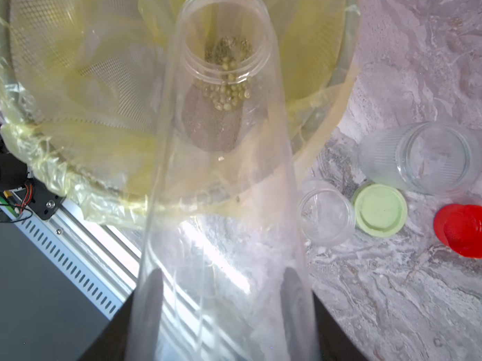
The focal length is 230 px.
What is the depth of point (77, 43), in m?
0.21
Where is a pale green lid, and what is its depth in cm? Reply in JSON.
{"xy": [379, 203], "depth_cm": 37.4}
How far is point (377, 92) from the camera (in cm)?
38.3
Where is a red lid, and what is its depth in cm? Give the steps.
Position in the image: (464, 224)
Edges: (465, 256), (467, 205)
Size in pixels = sqrt((467 - 465)^2 + (256 - 205)^2) = 51 px
Actual size ≈ 7.3 cm
Depth = focal length * actual size / size in pixels = 230 * 7.3 / 51 = 32.9 cm
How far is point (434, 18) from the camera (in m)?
0.38
